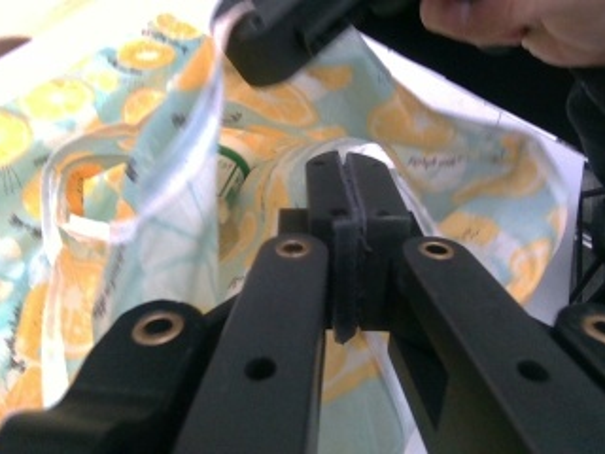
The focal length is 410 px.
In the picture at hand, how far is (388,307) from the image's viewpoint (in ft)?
0.30

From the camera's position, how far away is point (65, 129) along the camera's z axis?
1.003 feet

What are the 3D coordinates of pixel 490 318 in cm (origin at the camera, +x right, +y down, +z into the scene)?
(2.9, 1.4, 6.2)

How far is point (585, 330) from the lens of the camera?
62mm

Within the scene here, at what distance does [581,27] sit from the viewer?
0.14 metres

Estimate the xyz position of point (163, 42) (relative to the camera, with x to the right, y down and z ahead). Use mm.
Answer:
(-126, -168, 376)

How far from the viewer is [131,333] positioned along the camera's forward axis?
6.3 centimetres

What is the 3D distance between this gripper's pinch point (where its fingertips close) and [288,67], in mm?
47

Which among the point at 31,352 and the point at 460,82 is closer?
the point at 31,352

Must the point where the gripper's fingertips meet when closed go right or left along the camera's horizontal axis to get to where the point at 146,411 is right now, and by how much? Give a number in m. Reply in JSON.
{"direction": "left", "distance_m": 0.027}

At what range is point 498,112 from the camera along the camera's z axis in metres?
0.45

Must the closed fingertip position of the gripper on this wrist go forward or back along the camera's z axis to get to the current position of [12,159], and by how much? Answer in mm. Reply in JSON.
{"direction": "forward", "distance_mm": 176}

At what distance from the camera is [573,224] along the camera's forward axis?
39.2 cm

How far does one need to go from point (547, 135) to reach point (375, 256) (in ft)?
1.49

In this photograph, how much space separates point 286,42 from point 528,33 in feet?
0.32

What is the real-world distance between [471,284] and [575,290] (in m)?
0.36

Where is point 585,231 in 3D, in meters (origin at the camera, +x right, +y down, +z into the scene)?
(0.276, 0.005, 0.390)

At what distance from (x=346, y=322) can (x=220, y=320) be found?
0.03 m

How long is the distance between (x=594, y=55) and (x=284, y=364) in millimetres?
186

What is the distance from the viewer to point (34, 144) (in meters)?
0.29

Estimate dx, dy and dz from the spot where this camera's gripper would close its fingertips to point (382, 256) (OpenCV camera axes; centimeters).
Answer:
(1.0, 1.1, -1.9)

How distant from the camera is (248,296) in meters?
0.07

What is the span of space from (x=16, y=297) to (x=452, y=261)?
0.849 feet

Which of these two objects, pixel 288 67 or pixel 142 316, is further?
pixel 288 67

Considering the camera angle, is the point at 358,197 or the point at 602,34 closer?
the point at 358,197

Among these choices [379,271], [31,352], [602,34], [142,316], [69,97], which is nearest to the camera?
[142,316]

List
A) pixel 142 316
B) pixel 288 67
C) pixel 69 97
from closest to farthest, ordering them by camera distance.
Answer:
pixel 142 316, pixel 288 67, pixel 69 97
